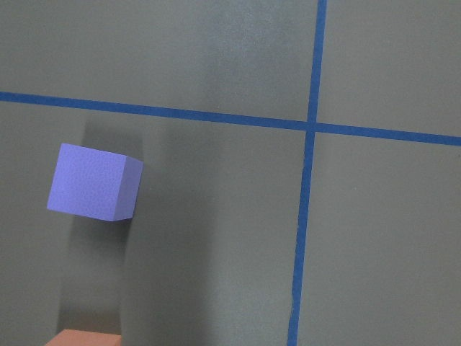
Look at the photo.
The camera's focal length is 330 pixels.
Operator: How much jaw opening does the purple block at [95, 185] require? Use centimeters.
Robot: around 7.9 cm
